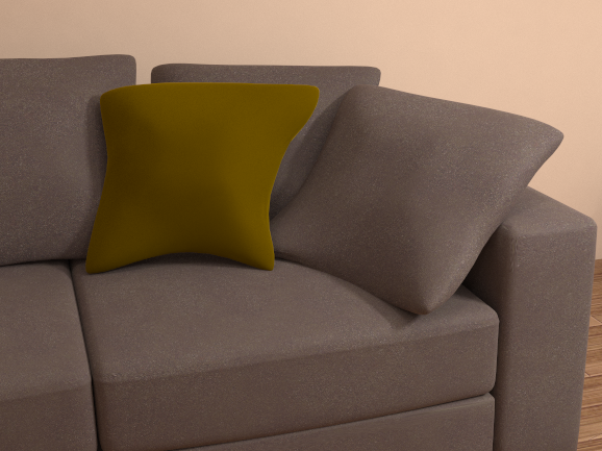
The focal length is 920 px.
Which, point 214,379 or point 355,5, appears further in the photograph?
point 355,5

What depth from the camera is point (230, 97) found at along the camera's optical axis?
104 inches

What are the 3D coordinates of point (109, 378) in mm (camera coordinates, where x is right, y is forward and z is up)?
(-432, 2075, -346)

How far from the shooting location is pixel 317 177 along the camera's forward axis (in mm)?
2654

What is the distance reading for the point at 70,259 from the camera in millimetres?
2818

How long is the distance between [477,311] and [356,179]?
1.58 feet

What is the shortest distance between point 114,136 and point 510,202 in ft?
3.69

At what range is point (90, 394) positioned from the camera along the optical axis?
2087 mm

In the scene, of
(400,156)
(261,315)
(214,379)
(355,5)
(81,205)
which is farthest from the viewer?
(355,5)

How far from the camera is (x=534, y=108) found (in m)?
3.86

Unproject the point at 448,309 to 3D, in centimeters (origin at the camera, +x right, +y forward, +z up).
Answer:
(37, 235, -21)

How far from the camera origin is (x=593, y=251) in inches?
93.4

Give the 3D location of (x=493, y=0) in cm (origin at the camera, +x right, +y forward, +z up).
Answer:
(75, 365, 88)

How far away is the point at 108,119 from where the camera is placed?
267cm

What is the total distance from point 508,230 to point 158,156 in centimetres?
96

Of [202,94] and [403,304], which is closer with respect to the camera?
[403,304]

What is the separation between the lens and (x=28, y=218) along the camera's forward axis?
8.59 ft

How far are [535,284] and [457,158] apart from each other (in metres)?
0.37

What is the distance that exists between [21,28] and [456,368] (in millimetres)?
1896

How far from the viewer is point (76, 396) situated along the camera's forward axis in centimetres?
206

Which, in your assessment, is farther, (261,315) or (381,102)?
(381,102)

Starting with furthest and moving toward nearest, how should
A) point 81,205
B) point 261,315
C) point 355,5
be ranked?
point 355,5 > point 81,205 > point 261,315

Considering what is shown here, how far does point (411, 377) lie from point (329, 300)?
0.28m
